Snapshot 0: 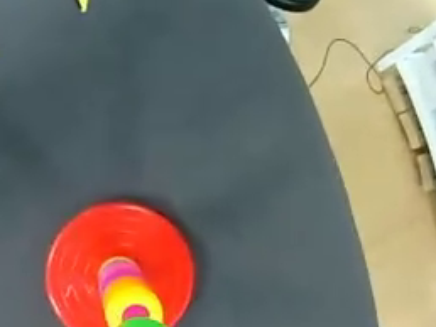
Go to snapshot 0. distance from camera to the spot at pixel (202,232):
42.7 cm
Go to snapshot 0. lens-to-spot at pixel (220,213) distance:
43.8 cm
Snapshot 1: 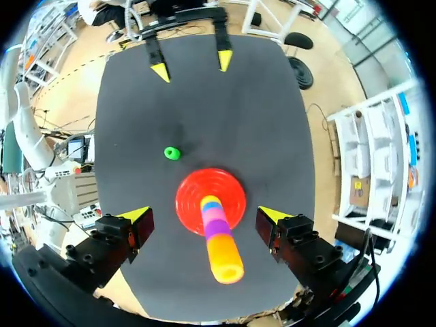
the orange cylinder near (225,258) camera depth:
11.3 cm
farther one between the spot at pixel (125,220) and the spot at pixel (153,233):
the spot at pixel (153,233)
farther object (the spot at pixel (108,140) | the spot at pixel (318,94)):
the spot at pixel (318,94)
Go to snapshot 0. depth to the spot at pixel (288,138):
48.8 cm
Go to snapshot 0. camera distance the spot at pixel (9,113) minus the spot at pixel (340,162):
-95.6 cm
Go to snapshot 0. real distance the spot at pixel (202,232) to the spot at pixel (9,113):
28.6 cm
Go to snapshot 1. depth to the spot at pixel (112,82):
35.2 cm
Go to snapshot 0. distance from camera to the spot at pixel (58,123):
41.0 cm
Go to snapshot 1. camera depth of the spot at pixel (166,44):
36.2 cm
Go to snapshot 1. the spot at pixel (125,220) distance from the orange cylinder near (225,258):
9.8 cm
